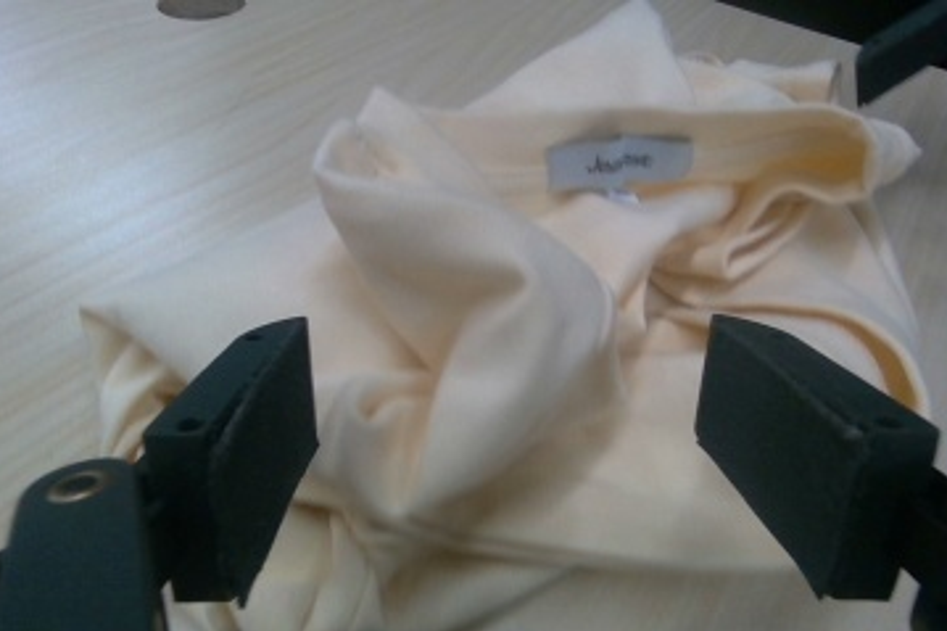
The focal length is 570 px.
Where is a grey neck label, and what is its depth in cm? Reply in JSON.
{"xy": [608, 165], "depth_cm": 17.5}
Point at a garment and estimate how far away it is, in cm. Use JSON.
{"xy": [507, 299], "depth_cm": 9.9}
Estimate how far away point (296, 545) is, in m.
0.12
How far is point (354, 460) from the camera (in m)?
0.10
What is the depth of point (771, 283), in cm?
18.0
